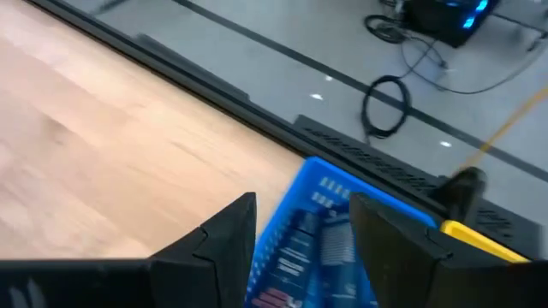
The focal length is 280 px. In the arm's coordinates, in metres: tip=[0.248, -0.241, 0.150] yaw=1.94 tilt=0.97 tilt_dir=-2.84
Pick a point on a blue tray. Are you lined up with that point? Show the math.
Blue tray: pixel (317, 231)
Where the gripper would land if lowered straight down: (271, 274)
Offset right in the picture: about 0.038 m
Offset up in the picture: about 0.036 m
Picture right, in the arm's axes = (cos(yaw), sin(yaw)) = (cos(1.94), sin(1.94)) = (-0.361, 0.933)
Picture up, in the arm's axes = (-sin(yaw), cos(yaw)) = (-0.933, -0.361)
Move = offset right * picture right + offset up * picture up = 0.038 * (-0.361, 0.933) + 0.036 * (-0.933, -0.361) = (-0.047, 0.022) m
New position = tip + move = (0.248, -0.241) + (-0.047, 0.022) = (0.201, -0.219) m
Distance to move = sqrt((-0.047)^2 + 0.022^2) = 0.052 m
Lined up (within 0.02 m)? 0.052 >= 0.02, so no
